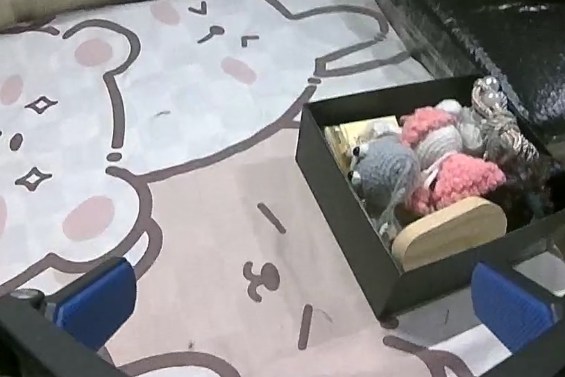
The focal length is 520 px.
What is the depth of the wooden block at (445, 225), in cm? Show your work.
Real size ≈ 3.6 cm
Endpoints: (440, 210), (456, 254)
Size in pixels = sqrt((456 - 440)^2 + (254 - 210)^2) = 47 px
Depth = focal length * real size / size in pixels = 520 * 3.6 / 47 = 39.8 cm
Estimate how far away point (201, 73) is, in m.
0.562
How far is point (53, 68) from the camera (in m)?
0.547
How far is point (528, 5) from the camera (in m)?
0.579
